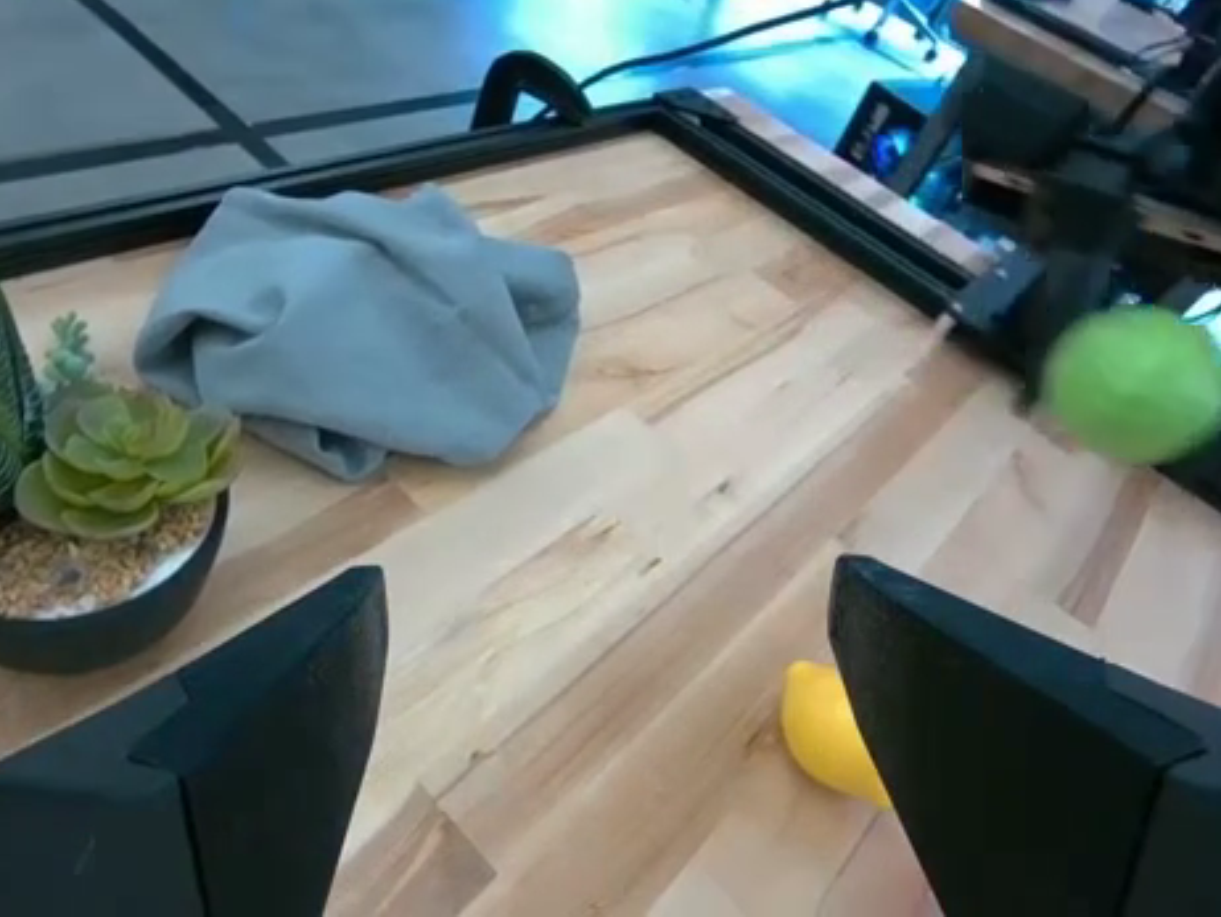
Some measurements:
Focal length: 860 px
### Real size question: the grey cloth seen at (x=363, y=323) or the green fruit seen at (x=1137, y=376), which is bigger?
grey cloth

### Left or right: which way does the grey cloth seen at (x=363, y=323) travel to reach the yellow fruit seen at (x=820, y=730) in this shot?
right

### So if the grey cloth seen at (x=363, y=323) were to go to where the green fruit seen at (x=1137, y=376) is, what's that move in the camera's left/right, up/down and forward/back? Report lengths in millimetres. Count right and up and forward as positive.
[+252, -35, -139]

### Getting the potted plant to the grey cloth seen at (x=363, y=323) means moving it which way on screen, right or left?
right

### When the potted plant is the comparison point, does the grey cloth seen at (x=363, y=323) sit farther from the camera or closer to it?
farther

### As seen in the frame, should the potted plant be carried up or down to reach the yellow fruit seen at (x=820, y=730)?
down

